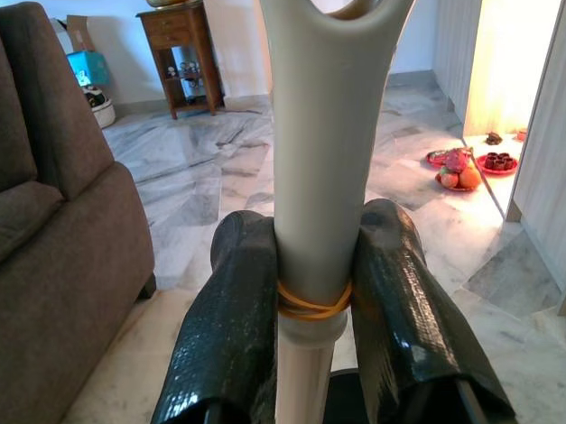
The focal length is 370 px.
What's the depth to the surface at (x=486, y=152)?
63.4 in.
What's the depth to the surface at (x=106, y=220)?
36.3 in.
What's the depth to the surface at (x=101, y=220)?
35.8 in.
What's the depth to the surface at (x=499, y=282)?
41.1 in.
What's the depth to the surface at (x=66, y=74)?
34.3 in.
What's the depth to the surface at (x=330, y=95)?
2.5 in.
